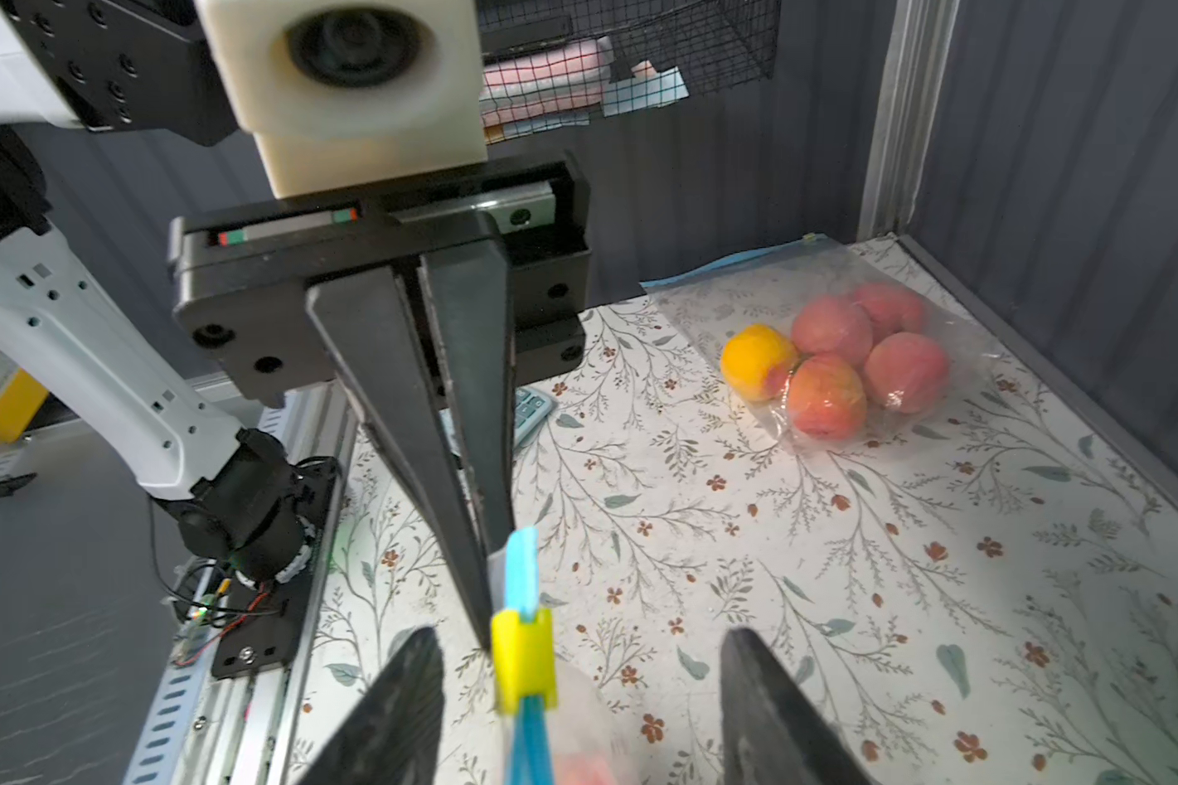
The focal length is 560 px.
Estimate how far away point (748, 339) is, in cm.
55.5
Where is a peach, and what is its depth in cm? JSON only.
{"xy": [824, 385], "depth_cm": 49.0}
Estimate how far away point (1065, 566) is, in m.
0.41
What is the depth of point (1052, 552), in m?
0.42
